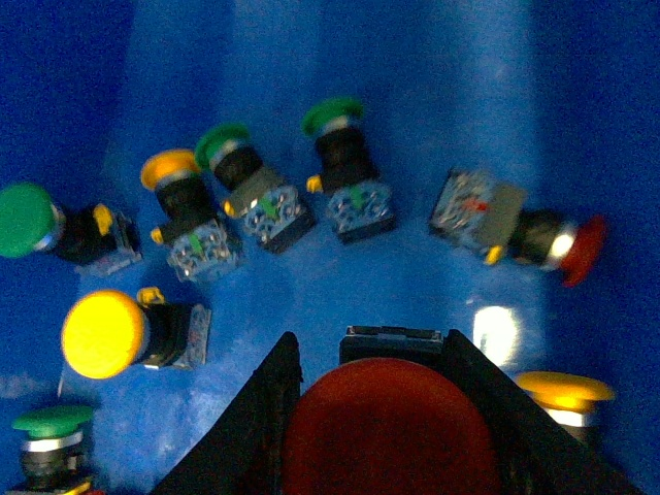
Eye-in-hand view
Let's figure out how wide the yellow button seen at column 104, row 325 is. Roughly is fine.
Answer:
Around 4 cm, I'd say.
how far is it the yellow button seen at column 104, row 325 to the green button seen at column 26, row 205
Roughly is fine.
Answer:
Close to 7 cm.
